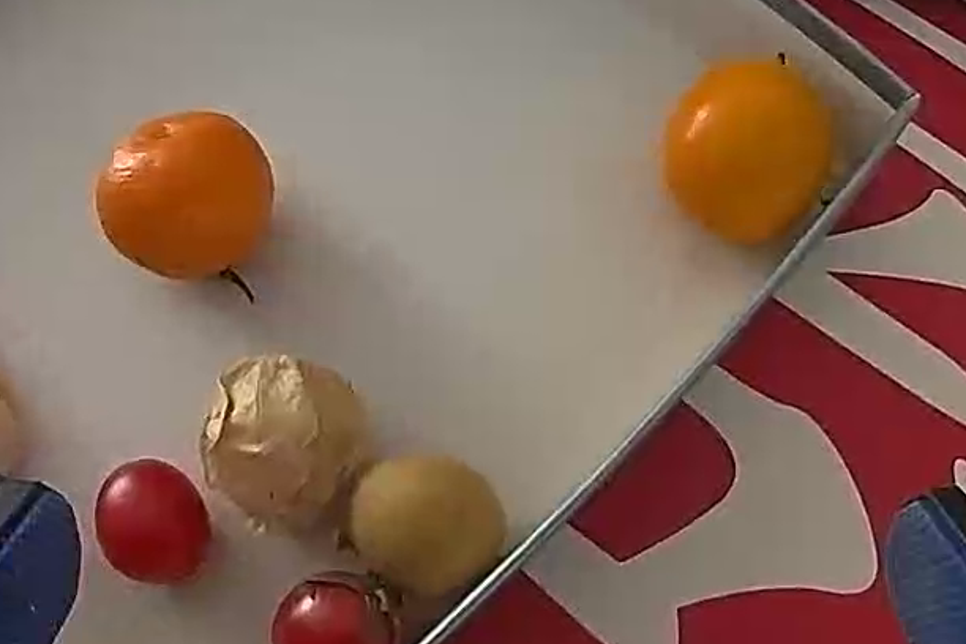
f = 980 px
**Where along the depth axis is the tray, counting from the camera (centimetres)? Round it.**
23 centimetres

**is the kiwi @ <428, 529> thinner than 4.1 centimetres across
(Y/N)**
Y

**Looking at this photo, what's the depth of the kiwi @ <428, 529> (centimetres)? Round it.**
16 centimetres

